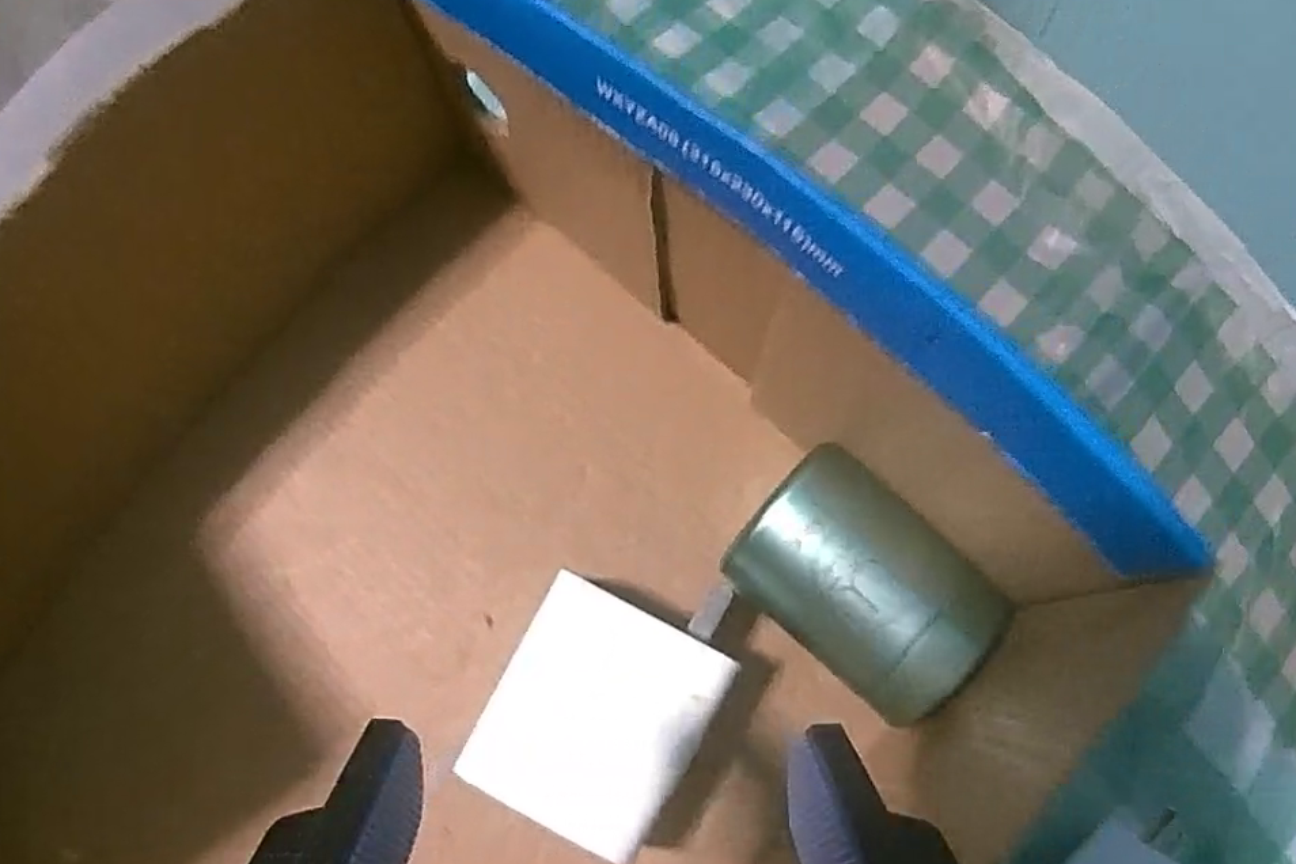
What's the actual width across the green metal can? 4 centimetres
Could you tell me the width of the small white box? 5 centimetres
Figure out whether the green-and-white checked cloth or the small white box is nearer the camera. the small white box
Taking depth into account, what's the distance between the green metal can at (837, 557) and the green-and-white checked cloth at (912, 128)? 59 centimetres
